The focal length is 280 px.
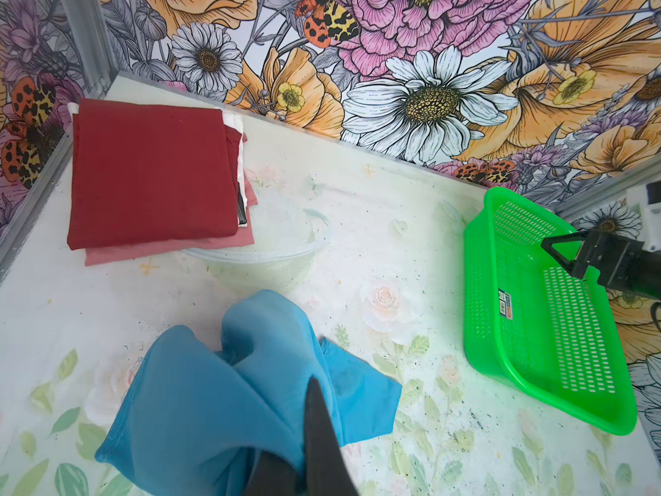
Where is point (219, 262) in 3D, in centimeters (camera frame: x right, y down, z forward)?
(-17.2, 2.0, 41.2)

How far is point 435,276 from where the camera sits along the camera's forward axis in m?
0.576

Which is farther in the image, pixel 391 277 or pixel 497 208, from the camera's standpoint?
pixel 497 208

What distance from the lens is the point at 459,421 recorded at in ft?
1.547

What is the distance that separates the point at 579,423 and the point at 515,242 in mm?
332

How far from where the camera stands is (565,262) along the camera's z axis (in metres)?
0.452

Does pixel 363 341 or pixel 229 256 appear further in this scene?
pixel 363 341

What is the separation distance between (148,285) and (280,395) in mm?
364

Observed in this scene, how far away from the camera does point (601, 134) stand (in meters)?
0.670

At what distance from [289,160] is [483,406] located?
0.530 metres

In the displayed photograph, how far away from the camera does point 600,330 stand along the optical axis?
560 mm

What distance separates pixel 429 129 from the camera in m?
0.643

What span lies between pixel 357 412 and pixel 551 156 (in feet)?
2.347

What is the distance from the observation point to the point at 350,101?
57.8cm

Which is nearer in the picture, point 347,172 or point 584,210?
point 347,172

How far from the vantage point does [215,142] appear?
42.7 cm

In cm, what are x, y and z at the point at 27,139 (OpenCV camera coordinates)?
(-44.2, -14.8, 35.5)

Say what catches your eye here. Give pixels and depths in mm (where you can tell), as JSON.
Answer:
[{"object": "folded maroon t-shirt", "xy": [153, 172], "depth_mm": 367}, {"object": "blue shirt", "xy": [215, 395]}, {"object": "green perforated basket", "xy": [473, 300], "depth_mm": 539}]
